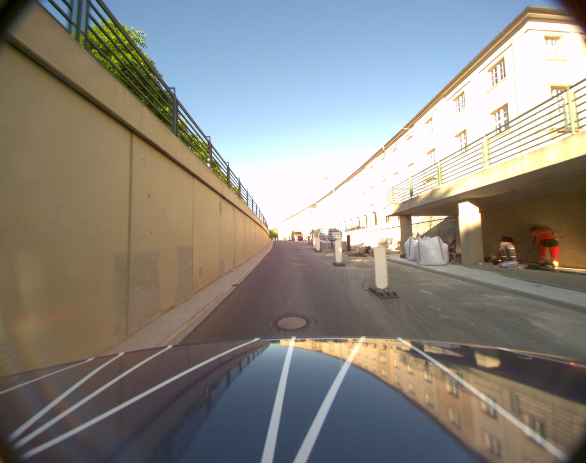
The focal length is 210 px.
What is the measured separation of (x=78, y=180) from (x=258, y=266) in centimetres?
866

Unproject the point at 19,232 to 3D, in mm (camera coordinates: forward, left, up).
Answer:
(1860, 2481, 8)

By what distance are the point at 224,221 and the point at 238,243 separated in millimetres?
2135

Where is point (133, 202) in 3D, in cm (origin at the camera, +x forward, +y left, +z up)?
(324, 252, 50)

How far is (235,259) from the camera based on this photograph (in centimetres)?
904

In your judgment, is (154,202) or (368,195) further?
(368,195)

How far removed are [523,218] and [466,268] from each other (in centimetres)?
473

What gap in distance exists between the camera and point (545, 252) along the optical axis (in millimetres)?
8244

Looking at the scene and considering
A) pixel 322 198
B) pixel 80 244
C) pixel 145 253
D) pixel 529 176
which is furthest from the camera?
pixel 322 198

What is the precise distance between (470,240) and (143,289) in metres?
9.72

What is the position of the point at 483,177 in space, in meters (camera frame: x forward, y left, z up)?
(6.45, -5.92, 1.77)

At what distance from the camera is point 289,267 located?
34.2 feet

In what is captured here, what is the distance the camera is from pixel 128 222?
311 cm

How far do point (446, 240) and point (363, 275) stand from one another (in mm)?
10507

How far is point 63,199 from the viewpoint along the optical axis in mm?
2221

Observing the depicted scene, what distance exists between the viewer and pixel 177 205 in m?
4.47

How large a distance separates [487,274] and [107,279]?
9.77 meters

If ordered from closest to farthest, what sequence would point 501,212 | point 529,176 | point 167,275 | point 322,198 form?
point 167,275, point 529,176, point 501,212, point 322,198

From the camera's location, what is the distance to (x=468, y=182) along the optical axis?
6.93 meters

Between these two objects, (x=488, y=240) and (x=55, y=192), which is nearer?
(x=55, y=192)

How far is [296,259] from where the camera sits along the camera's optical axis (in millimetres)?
13402

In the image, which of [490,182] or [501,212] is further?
[501,212]

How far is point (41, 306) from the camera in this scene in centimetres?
201
